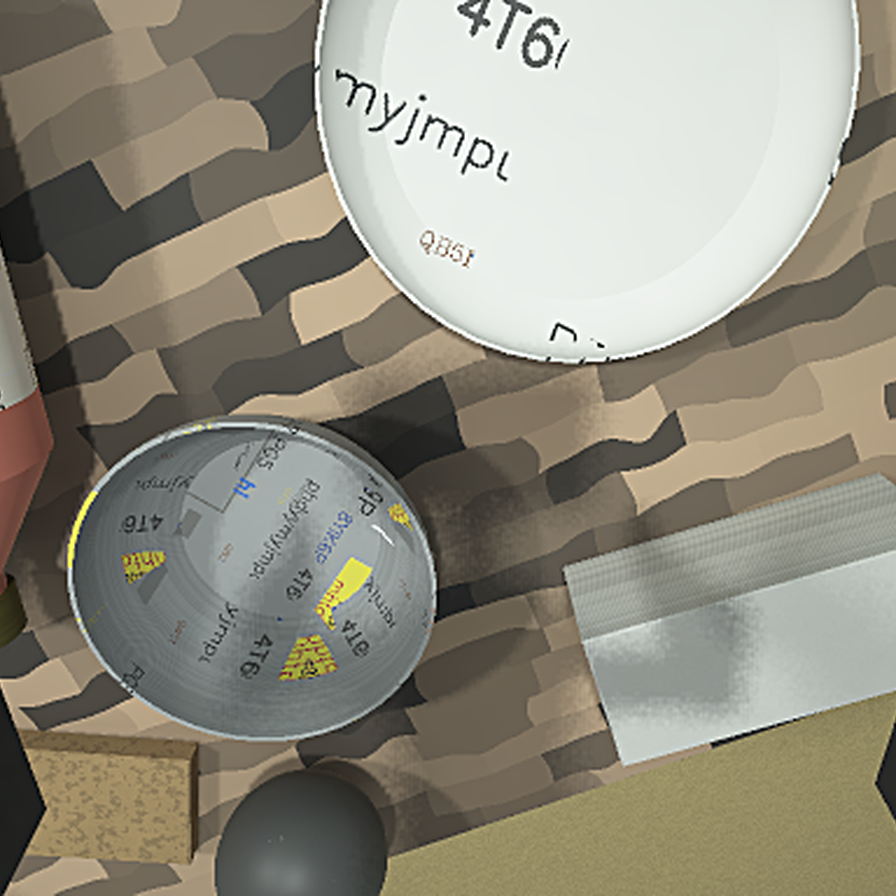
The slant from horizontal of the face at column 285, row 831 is 63°.
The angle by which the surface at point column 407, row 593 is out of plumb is 27°.
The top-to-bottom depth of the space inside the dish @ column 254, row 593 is 1.5in.
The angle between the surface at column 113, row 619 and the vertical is 15°.
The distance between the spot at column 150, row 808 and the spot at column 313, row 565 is 4.3in.
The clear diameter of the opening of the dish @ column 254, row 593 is 3.8in.
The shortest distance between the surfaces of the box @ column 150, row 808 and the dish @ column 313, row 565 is 1.8in.
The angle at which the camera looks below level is 69°.
